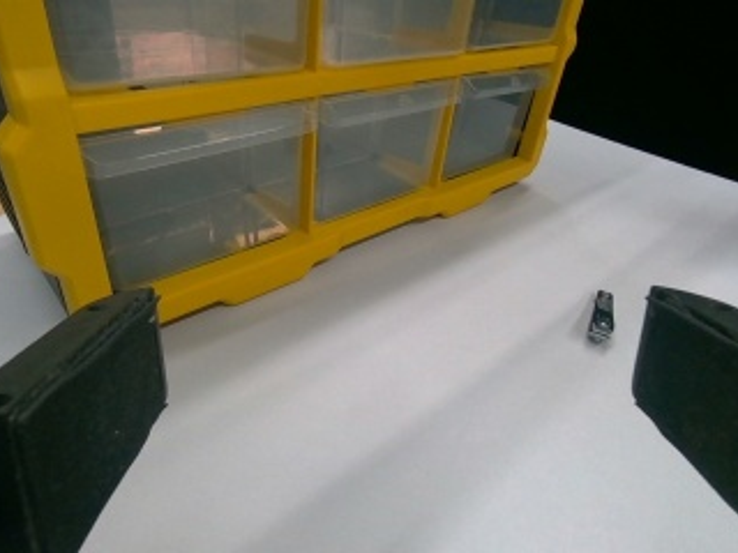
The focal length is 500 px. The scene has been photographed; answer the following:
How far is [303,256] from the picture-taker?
30.0cm

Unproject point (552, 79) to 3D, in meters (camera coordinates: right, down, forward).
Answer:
(0.148, -0.160, 0.412)

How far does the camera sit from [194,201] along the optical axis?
0.246m

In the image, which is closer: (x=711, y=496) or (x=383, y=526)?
(x=383, y=526)

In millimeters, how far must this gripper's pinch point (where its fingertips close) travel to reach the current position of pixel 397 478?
122

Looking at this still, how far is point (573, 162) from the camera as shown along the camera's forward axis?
52.1 cm

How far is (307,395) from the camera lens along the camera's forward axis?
0.780 ft

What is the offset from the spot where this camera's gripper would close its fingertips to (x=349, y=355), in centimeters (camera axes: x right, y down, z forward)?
(-1.5, 3.4, 14.8)

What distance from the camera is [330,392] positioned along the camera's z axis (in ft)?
0.789

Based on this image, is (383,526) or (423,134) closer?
(383,526)

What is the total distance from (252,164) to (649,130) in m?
1.119

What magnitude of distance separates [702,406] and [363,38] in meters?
0.242

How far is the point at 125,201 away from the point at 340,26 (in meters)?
0.136

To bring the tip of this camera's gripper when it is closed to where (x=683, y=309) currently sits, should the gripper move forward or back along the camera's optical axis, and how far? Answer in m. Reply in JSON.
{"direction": "back", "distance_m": 0.031}

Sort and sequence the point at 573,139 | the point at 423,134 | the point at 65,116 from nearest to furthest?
the point at 65,116 < the point at 423,134 < the point at 573,139

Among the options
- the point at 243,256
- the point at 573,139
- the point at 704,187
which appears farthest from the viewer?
the point at 573,139

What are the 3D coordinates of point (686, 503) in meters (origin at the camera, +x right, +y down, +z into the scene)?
(0.135, 0.097, 0.218)

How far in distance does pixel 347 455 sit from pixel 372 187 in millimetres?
184

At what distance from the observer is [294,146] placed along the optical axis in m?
0.270

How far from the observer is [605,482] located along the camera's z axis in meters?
0.220

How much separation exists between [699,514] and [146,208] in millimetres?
276

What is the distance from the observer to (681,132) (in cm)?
106.2

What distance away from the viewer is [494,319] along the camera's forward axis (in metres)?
0.302

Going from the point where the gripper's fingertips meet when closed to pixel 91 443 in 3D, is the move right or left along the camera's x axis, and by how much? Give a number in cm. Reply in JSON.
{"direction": "left", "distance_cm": 4.4}

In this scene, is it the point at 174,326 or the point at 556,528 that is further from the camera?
the point at 174,326

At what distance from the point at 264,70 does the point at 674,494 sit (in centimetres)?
26.4

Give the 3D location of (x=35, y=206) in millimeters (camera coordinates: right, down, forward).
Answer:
(-125, -26, 181)
